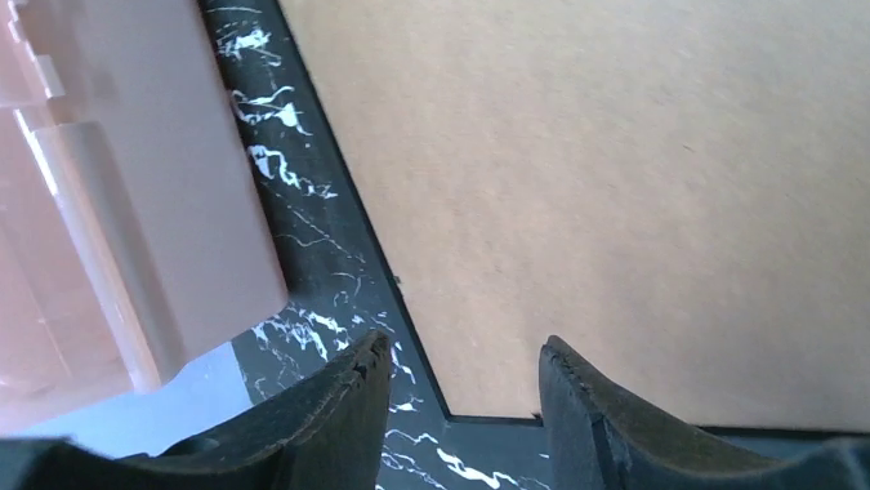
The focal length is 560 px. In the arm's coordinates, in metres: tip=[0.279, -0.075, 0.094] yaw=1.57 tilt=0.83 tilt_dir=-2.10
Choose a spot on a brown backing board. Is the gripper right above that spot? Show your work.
Brown backing board: pixel (685, 154)
Going straight down, the gripper lands at: (612, 251)
Gap right in the image ≈ 0.020 m
Gap up in the image ≈ 0.040 m
Image right, in the arm's axes = (cos(yaw), sin(yaw)) = (cos(1.57), sin(1.57)) = (0.001, 1.000)
Image up, in the arm's axes = (-sin(yaw), cos(yaw)) = (-1.000, 0.001)
Move = gap right * image right + gap up * image up = 0.020 * (0.001, 1.000) + 0.040 * (-1.000, 0.001) = (-0.040, 0.020) m
New position = tip + move = (0.279, -0.075) + (-0.040, 0.020) = (0.239, -0.055) m
Length of the move = sqrt((-0.040)^2 + 0.020^2) = 0.045 m
Lined up (within 0.02 m)? 0.045 >= 0.02, so no
